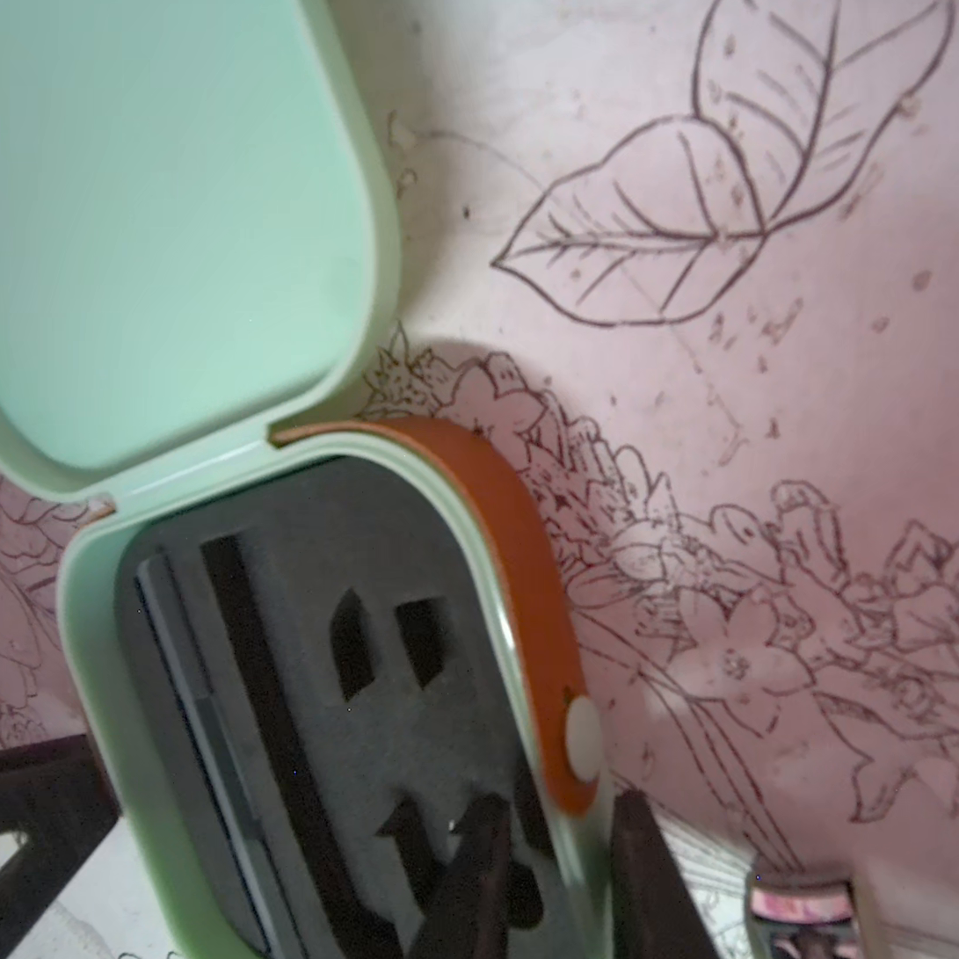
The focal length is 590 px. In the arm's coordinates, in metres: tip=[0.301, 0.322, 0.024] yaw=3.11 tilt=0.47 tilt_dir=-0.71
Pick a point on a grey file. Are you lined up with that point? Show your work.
Grey file: at (204, 706)
Where the gripper would land: (562, 828)
Error right in the picture ≈ -0.073 m
Error up in the picture ≈ 0.008 m
Picture right, in the arm's axes = (cos(yaw), sin(yaw)) = (cos(3.11), sin(3.11)) = (-1.000, 0.032)
Picture up, in the arm's axes = (-sin(yaw), cos(yaw)) = (-0.032, -1.000)
Move = error right * picture right + error up * picture up = -0.073 * (-1.000, 0.032) + 0.008 * (-0.032, -1.000) = (0.073, -0.010) m
Goal = tip + move = (0.301, 0.322) + (0.073, -0.010) = (0.374, 0.312) m
Length of the move = sqrt(0.073^2 + (-0.010)^2) = 0.074 m
Lined up (within 0.02 m)? 0.074 >= 0.02, so no
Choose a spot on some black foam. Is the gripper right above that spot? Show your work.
Black foam: at (314, 671)
Where the gripper would land: (562, 828)
Error right in the picture ≈ -0.048 m
Error up in the picture ≈ 0.018 m
Picture right, in the arm's axes = (cos(yaw), sin(yaw)) = (cos(3.11), sin(3.11)) = (-1.000, 0.032)
Picture up, in the arm's axes = (-sin(yaw), cos(yaw)) = (-0.032, -1.000)
Move = error right * picture right + error up * picture up = -0.048 * (-1.000, 0.032) + 0.018 * (-0.032, -1.000) = (0.047, -0.020) m
Goal = tip + move = (0.301, 0.322) + (0.047, -0.020) = (0.348, 0.302) m
Length of the move = sqrt(0.047^2 + (-0.020)^2) = 0.051 m
Lined up (within 0.02 m)? 0.051 >= 0.02, so no
